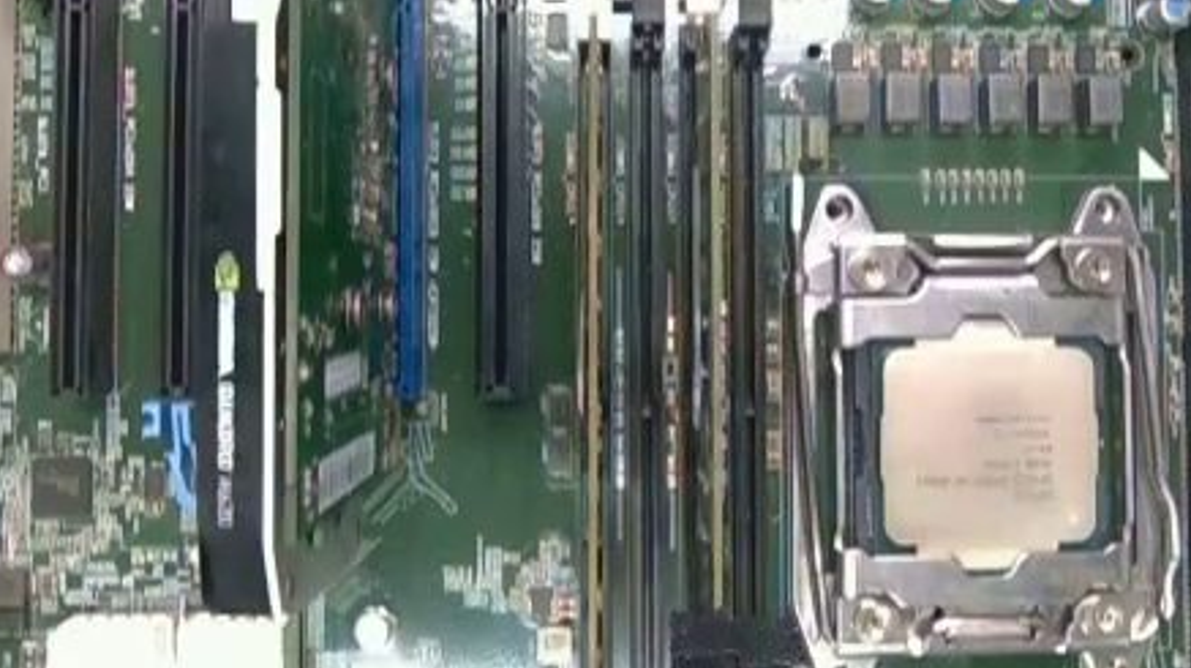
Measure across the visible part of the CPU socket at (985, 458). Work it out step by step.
Real span: about 8.3 cm
Endpoints: (985, 235), (985, 653)
Apparent span = 653 - 235 = 418 px
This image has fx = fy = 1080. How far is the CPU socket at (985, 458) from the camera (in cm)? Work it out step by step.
Depth = focal length * real span / apparent span = 1080 * 8.3 / 418 = 21.4 cm
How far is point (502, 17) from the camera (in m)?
0.211
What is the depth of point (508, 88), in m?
0.213
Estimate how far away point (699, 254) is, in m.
0.217
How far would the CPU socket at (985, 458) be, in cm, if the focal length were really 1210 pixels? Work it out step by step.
Depth = focal length * real span / apparent span = 1210 * 8.3 / 418 = 24.0 cm
